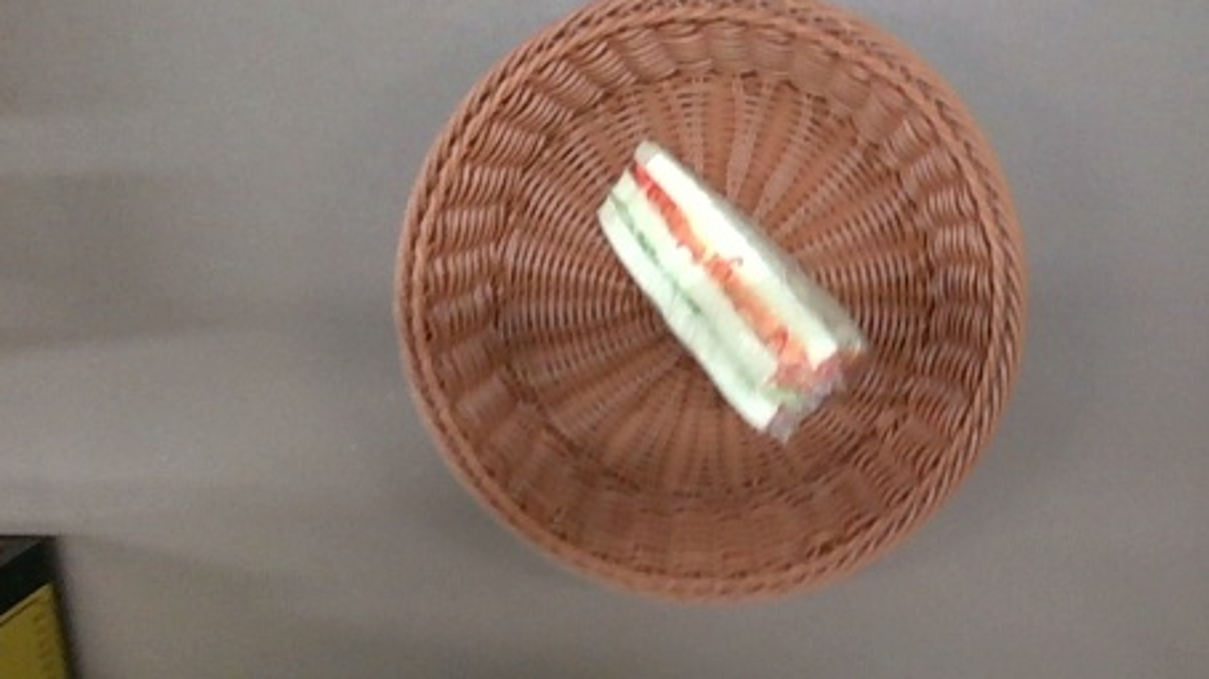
> I'd like to know which is nearer the camera: the sandwich or the basket. Format: JSON
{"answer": "sandwich"}
> How wide does the basket measure (m)? Format: JSON
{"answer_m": 0.290}
